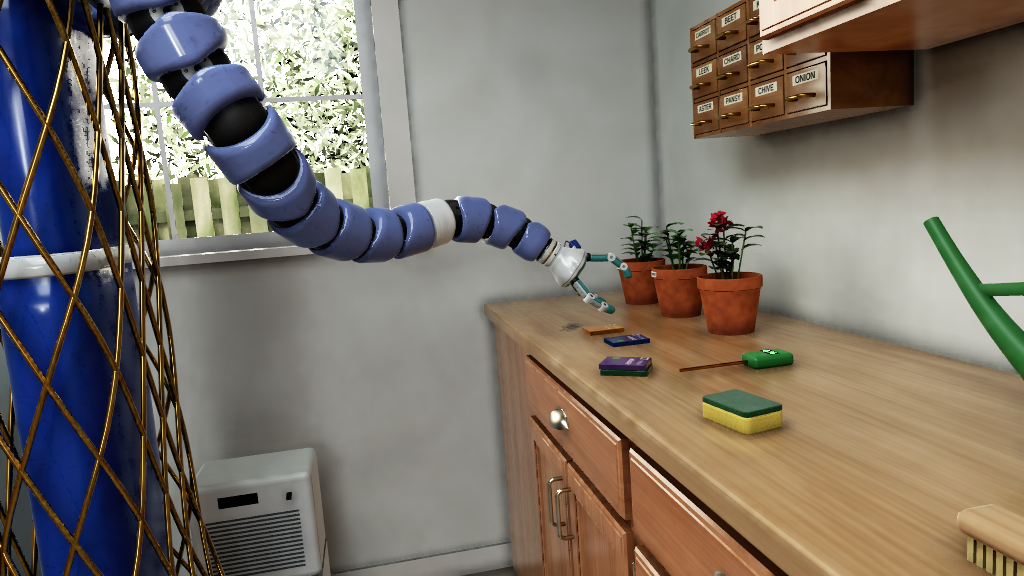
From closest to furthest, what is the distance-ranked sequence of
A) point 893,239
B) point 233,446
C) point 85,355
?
point 85,355 → point 893,239 → point 233,446

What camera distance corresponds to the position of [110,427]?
1080 mm

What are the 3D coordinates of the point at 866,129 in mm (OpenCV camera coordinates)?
(699, -313, 1347)

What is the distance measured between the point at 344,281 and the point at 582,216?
80.0cm

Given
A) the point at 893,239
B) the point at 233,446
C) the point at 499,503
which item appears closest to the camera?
the point at 893,239

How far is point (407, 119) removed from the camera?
2102 mm

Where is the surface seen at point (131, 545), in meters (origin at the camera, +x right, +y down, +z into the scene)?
(-0.621, 0.420, 1.115)

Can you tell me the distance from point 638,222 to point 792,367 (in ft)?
3.837

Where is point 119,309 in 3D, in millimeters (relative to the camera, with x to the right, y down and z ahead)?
(-605, 33, 1052)

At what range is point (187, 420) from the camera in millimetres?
2078

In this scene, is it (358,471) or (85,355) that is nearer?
(85,355)

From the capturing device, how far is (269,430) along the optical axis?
213.3 centimetres

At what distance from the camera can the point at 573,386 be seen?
128.5cm

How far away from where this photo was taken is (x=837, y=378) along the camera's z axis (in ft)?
3.678

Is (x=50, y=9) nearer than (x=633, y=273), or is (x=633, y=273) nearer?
(x=50, y=9)

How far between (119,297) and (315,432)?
1.192m

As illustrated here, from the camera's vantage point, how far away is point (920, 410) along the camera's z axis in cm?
94.3

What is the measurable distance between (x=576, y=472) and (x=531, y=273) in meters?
0.975

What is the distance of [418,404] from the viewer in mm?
2224

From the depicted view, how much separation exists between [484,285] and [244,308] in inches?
29.24

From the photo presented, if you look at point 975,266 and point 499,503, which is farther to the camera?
point 499,503

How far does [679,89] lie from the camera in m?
2.098

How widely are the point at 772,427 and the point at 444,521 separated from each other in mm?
1608
